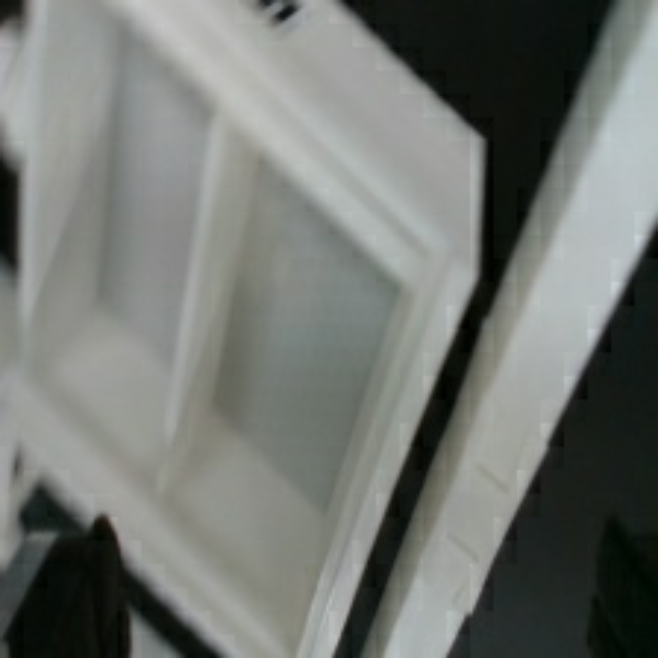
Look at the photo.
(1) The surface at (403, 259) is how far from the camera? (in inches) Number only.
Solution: 4.5
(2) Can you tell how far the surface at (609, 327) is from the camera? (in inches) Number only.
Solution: 6.3
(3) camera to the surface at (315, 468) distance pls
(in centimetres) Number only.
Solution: 21.1
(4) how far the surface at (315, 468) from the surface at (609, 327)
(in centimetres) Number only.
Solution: 12.0
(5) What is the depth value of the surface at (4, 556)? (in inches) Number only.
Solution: 11.5
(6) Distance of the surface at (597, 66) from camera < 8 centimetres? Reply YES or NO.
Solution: NO
